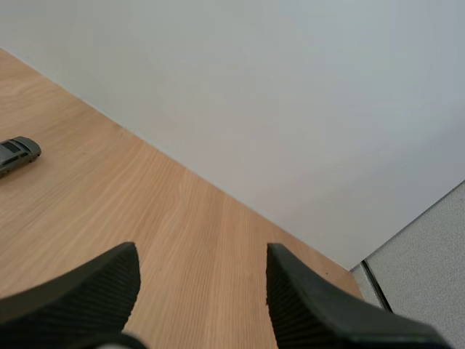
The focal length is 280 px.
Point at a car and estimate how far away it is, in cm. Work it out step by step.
Pixel: (18, 153)
Edge pixels: (9, 138), (21, 164)
Apparent size = sqrt((21 - 9)^2 + (164 - 138)^2) = 29 px
Physical size: about 2.7 cm
Distance = focal length * physical size / apparent size = 280 * 2.7 / 29 = 26.1 cm
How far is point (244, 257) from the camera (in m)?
0.41
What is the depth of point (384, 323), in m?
0.06
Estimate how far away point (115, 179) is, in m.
0.36
